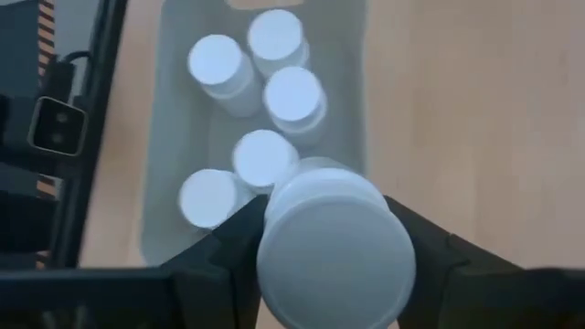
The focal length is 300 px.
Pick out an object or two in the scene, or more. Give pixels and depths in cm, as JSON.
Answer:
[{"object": "basket", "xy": [352, 109], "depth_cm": 25.3}, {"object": "pill bottle", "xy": [334, 242], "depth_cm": 6.6}]

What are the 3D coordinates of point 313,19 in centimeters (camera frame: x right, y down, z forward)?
(2.0, -13.3, 27.3)

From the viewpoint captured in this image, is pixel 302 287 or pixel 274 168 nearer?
pixel 302 287

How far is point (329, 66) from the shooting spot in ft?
0.862

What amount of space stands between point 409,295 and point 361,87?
0.704 feet

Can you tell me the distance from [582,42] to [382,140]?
176mm

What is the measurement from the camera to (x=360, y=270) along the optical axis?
0.066 meters

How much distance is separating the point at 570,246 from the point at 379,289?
237 millimetres

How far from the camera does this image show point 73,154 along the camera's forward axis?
0.850ft

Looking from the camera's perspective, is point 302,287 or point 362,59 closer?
point 302,287

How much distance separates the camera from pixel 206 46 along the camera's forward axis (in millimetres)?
200

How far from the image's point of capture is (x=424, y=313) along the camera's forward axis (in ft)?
0.219

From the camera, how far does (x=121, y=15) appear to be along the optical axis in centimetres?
30.4

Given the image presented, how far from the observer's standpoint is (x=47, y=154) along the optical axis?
0.789 feet

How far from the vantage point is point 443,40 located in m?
0.251

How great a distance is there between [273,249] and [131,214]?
0.811 ft

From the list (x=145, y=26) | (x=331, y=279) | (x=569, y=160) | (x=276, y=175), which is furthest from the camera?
(x=145, y=26)

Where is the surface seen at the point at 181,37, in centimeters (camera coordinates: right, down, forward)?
(-8.9, -10.0, 23.4)
